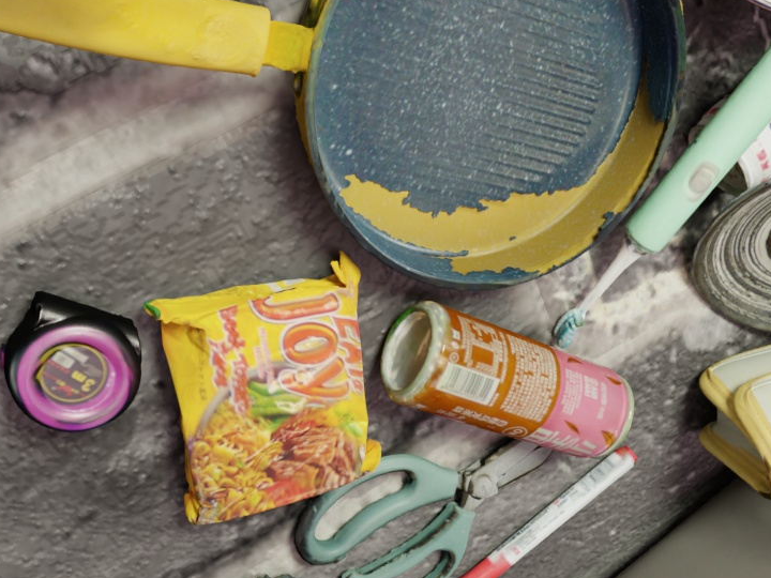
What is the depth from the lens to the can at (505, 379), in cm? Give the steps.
Opposite edges: (383, 341), (630, 424)
True size across the view ≈ 14.8 cm
Size in pixels = √((630 − 383)² + (424 − 341)²) = 261 px
Focal length ≈ 980 px
Distance = focal length × true size ÷ size in pixels = 980 × 14.8 ÷ 261 = 55.6 cm
